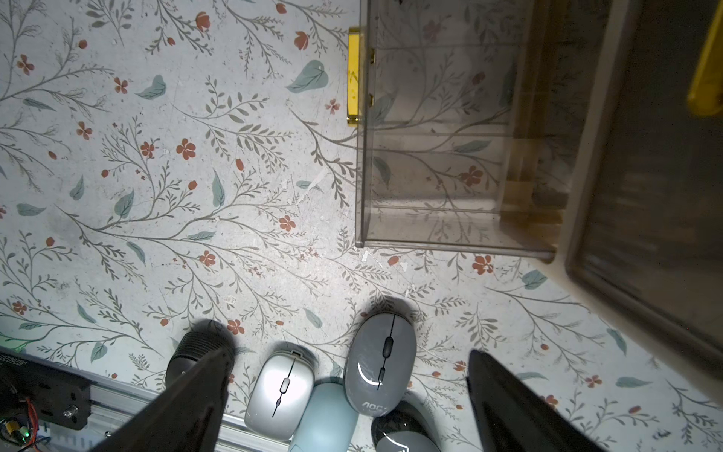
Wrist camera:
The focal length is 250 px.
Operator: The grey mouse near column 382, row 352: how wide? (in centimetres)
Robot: 6.1 centimetres or so.
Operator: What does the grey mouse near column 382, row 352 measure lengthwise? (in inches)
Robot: 3.8 inches, roughly.
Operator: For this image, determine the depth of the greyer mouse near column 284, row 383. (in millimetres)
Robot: The camera is 253 millimetres from the greyer mouse near column 284, row 383.
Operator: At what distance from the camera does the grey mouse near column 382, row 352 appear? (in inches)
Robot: Depth: 9.0 inches.
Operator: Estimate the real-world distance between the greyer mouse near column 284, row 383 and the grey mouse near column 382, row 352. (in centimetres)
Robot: Straight line: 10.6 centimetres.
